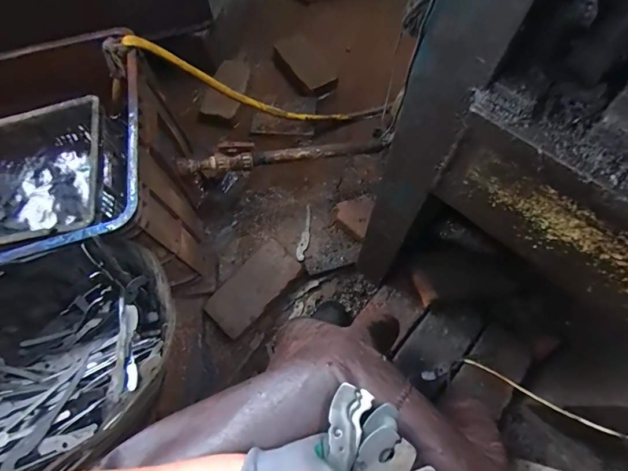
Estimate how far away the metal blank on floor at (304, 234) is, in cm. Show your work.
Edges: (310, 205), (297, 259)
Actual span ≈ 15.0 cm
Span in the image = √((310 − 297)² + (259 − 205)²) = 56 px
Focal length ≈ 370 px
Distance from the camera = focal length × actual span / span in the image = 370 × 15.0 / 56 = 99.1 cm
